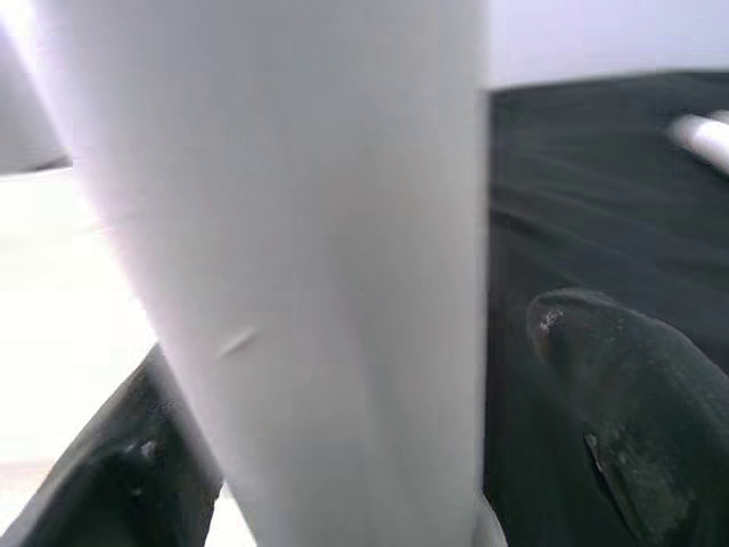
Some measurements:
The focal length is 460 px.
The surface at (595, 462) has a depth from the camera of 7.8 cm.
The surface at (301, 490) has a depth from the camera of 6.3 cm.
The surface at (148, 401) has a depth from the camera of 6.4 cm.
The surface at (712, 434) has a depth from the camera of 5.5 cm.
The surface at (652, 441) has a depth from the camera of 6.2 cm.
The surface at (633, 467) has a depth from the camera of 6.4 cm.
